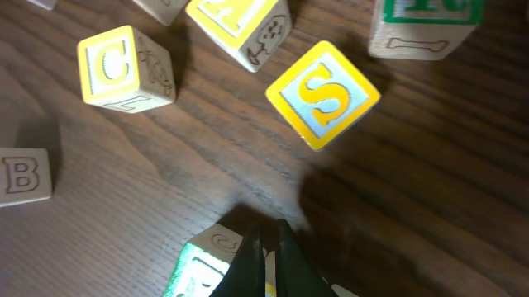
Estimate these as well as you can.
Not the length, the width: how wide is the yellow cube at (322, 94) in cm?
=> 3.0 cm
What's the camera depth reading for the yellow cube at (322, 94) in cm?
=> 9.6 cm
